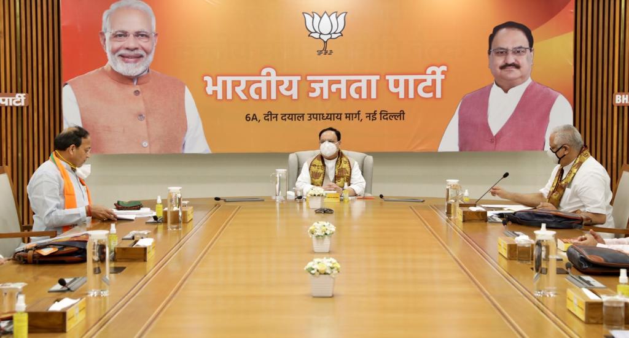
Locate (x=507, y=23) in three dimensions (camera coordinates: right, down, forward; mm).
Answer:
(1907, -1443, 6457)

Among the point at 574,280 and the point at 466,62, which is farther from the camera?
the point at 466,62

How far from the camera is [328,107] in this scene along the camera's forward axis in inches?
258

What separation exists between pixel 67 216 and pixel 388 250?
6.76 ft

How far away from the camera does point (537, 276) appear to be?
2252 millimetres

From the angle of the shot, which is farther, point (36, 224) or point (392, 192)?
point (392, 192)

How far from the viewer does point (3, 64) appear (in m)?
6.44

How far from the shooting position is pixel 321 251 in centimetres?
297

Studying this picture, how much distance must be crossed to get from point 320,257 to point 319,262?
723mm

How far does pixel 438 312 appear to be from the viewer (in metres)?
2.05

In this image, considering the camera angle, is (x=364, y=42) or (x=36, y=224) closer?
(x=36, y=224)

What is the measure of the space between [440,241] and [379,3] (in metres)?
3.80

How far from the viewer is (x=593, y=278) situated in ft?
7.84

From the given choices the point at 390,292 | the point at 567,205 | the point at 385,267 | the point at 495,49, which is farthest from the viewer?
the point at 495,49

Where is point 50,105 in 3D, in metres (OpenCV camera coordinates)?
(-2.68, -0.65, 6.62)

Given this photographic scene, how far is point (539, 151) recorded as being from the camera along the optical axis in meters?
6.74

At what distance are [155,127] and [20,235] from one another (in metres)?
2.82

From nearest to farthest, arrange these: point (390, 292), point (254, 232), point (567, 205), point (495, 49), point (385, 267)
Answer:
point (390, 292)
point (385, 267)
point (254, 232)
point (567, 205)
point (495, 49)

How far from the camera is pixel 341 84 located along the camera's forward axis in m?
6.52

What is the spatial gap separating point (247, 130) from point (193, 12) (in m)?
1.28

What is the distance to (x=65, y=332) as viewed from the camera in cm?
183

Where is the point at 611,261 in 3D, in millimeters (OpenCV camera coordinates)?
(1113, 348, 2451)

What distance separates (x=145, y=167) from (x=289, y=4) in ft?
7.39
